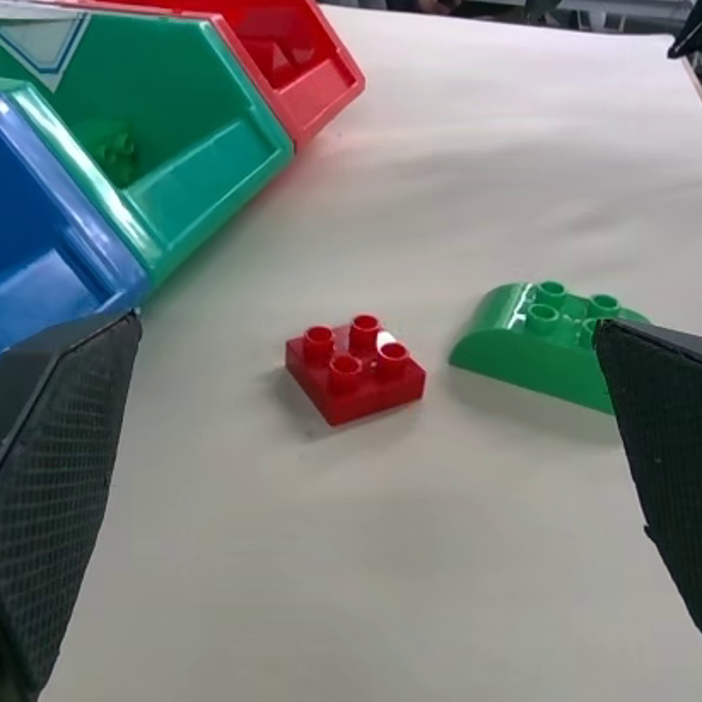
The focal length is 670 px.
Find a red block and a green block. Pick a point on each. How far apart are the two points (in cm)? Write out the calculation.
Red block: at (351, 368), depth ≈ 19.2 cm
Green block: at (525, 339), depth ≈ 19.8 cm
Difference across the image ≈ 5.2 cm
Depth difference = 19.8 - 19.2 = 0.6 cm
Straight-line distance = sqrt(difference across the image^2 + depth difference^2) = sqrt(5.2^2 + 0.6^2) = 5.2 cm
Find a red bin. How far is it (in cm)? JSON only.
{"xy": [306, 74], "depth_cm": 32.6}
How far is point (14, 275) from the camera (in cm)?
15.7
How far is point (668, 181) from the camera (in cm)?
35.0
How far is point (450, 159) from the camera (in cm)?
37.0
